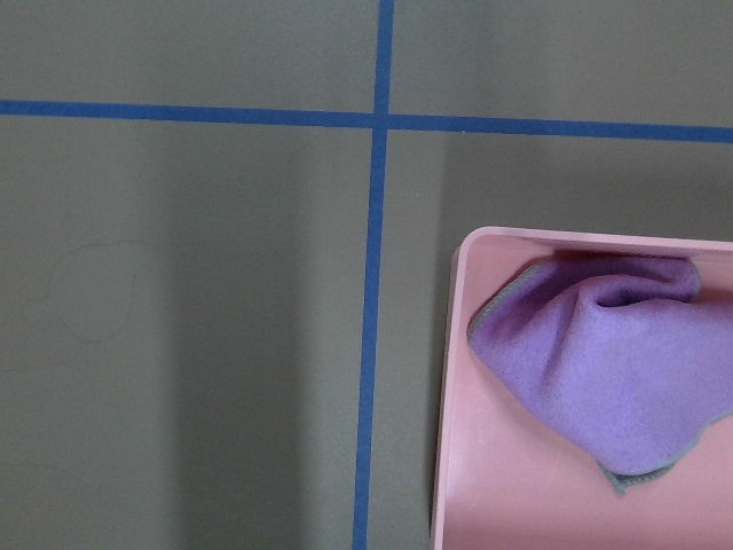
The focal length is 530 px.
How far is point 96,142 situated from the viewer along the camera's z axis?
1.204 ft

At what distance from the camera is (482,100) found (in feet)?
1.170

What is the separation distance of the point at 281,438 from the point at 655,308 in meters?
0.256

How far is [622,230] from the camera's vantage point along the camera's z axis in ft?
1.180

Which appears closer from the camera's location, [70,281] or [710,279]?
[710,279]

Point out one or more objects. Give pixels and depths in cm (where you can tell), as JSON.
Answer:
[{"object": "pink tray", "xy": [450, 435]}, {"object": "cloth", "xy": [607, 354], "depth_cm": 30.1}]

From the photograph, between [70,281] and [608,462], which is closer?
[608,462]

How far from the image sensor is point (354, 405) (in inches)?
14.70

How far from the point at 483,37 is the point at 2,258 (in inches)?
14.49

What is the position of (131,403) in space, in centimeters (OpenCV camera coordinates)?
(-16.9, 9.3, 37.8)

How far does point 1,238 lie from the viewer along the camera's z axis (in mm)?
374

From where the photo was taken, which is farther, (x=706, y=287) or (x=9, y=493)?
(x=9, y=493)

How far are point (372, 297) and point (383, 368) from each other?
0.051 metres

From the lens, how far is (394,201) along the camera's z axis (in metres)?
0.363

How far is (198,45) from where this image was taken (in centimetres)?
36.0

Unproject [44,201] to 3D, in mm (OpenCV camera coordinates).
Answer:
(-227, -51, 371)

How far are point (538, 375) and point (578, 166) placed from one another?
0.473ft

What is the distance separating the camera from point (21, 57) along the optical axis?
365 millimetres
